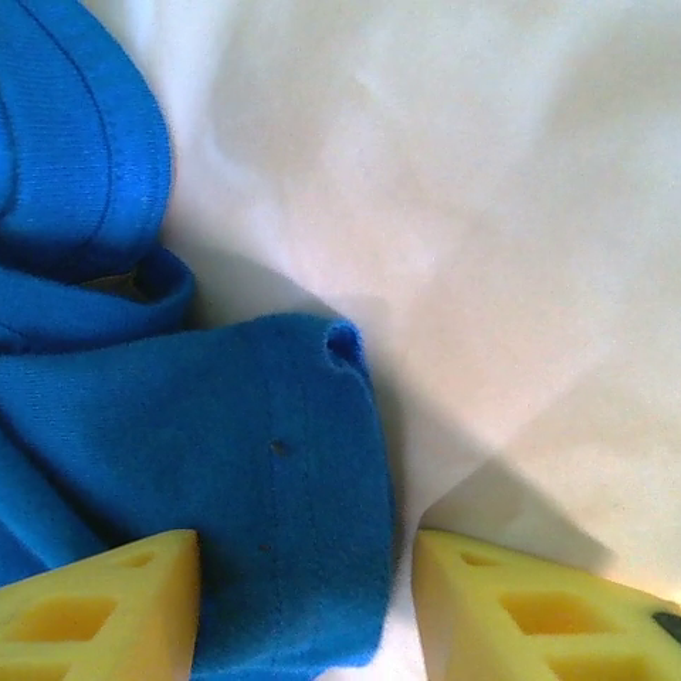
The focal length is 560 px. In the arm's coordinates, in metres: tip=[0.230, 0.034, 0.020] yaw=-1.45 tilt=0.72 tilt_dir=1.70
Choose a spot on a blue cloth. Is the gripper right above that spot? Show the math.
Blue cloth: at (44, 424)
Where the gripper would land: (309, 557)
Error right in the picture ≈ -0.034 m
Error up in the picture ≈ 0.023 m
Picture right, in the arm's axes = (cos(yaw), sin(yaw)) = (cos(-1.45), sin(-1.45)) = (0.121, -0.993)
Picture up, in the arm's axes = (-sin(yaw), cos(yaw)) = (0.993, 0.121)
Move = error right × picture right + error up × picture up = -0.034 × (0.121, -0.993) + 0.023 × (0.993, 0.121) = (0.019, 0.037) m
Goal = tip + move = (0.230, 0.034) + (0.019, 0.037) = (0.249, 0.071) m
Length of the move = √(0.019² + 0.037²) = 0.042 m
Lined up (within 0.02 m)? 0.042 ≥ 0.02, so no
